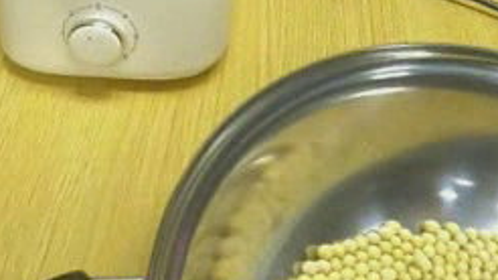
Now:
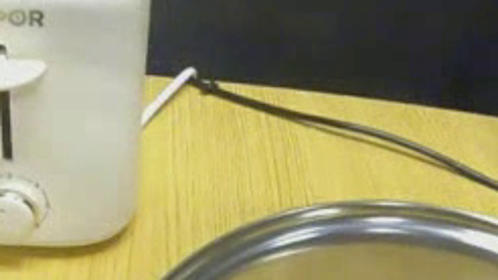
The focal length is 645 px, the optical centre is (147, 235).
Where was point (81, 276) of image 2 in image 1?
[168, 111]
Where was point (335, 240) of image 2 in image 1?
[416, 82]
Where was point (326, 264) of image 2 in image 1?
[406, 107]
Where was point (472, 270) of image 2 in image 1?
out of view
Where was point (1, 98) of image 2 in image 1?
out of view
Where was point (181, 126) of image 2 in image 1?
out of view
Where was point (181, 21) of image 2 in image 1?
out of view
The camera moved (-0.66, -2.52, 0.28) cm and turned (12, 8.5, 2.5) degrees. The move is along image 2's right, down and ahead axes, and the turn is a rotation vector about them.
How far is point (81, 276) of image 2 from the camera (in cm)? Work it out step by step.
In image 1: (168, 111)
Lens distortion: too large to triangulate
Estimated depth ≈ 32.4 cm
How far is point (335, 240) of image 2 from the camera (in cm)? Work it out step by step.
In image 1: (416, 82)
Lens distortion: too large to triangulate
Estimated depth ≈ 25.1 cm
